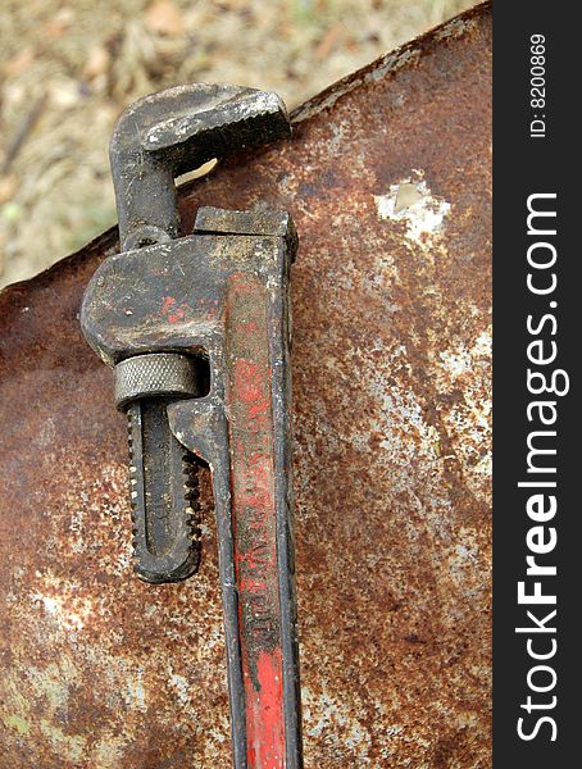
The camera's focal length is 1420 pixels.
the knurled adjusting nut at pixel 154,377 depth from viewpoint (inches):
19.1
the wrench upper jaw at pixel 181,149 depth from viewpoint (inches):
20.4
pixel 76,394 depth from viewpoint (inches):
21.1
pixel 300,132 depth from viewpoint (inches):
21.3
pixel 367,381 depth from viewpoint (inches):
20.4
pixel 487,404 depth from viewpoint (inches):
20.5
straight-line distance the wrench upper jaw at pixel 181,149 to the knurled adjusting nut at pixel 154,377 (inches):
3.5
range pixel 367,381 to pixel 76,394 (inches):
4.4
